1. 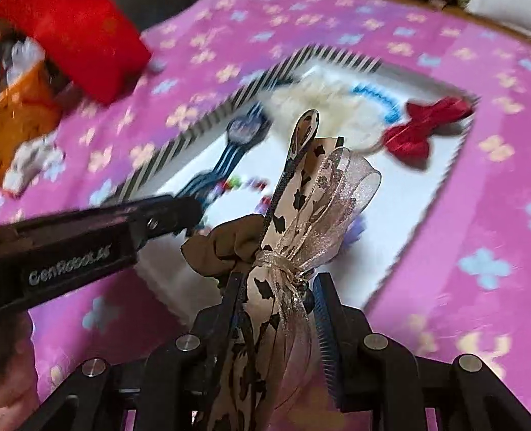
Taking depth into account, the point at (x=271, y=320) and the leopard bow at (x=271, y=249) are 3.1 centimetres apart.
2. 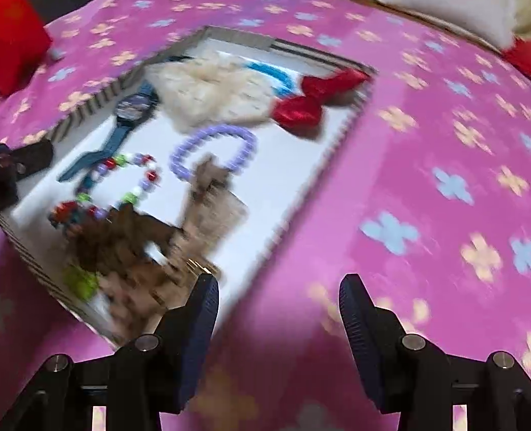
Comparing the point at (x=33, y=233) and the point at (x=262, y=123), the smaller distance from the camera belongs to the point at (x=33, y=233).
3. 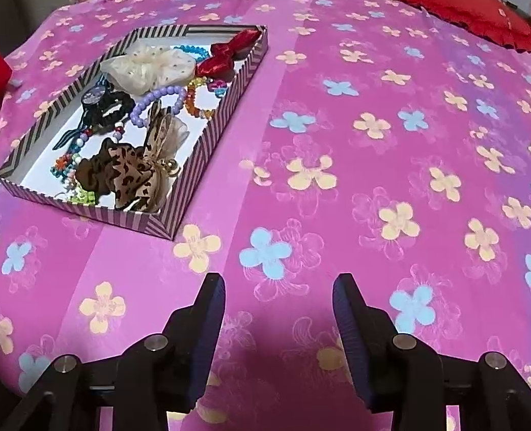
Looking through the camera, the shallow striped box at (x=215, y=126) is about 28.0 centimetres away.
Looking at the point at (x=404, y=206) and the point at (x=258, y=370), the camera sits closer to the point at (x=258, y=370).
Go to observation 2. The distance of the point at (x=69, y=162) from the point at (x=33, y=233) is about 7.9 centimetres.
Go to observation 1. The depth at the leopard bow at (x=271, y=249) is 12.6 centimetres.
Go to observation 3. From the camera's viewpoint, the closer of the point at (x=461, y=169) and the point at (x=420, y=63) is the point at (x=461, y=169).
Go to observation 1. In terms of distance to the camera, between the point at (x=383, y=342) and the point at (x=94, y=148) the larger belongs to the point at (x=94, y=148).
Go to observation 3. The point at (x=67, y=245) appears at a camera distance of 23.9 centimetres.
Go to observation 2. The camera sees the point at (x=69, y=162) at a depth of 25.0 centimetres.
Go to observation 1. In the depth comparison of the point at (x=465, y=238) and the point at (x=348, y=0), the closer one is the point at (x=465, y=238).
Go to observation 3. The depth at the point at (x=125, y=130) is 31.7 centimetres.
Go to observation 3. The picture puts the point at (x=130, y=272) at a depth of 22.6 centimetres.
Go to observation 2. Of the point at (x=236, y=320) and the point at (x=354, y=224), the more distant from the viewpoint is the point at (x=354, y=224).
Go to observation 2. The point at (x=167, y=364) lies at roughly 7.1 centimetres from the camera.
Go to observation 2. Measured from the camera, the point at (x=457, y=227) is 22.5 centimetres away.
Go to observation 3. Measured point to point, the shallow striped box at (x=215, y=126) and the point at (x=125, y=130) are 11.8 centimetres apart.
